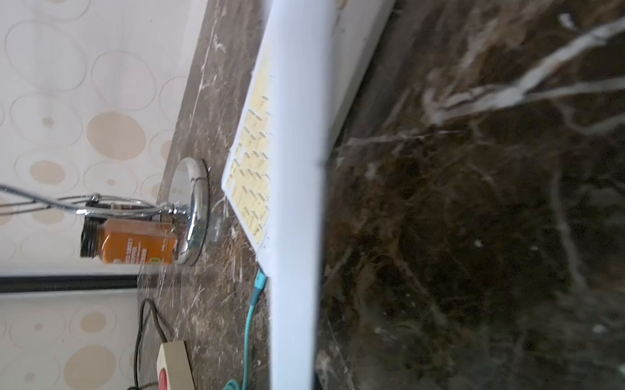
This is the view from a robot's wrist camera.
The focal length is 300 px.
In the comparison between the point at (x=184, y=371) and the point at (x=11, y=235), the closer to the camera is the point at (x=184, y=371).
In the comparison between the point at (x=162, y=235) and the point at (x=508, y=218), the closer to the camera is the point at (x=508, y=218).
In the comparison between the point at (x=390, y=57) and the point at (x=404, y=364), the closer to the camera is the point at (x=404, y=364).
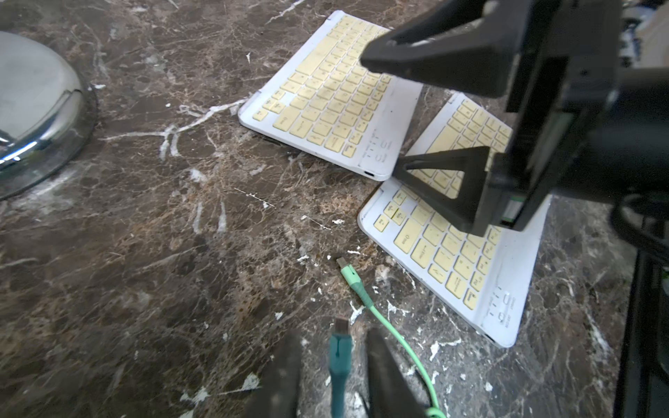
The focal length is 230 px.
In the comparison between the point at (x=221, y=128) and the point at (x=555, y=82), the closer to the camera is the point at (x=555, y=82).
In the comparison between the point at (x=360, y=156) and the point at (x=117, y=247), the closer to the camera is the point at (x=117, y=247).
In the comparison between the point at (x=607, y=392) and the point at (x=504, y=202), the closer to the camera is the point at (x=504, y=202).
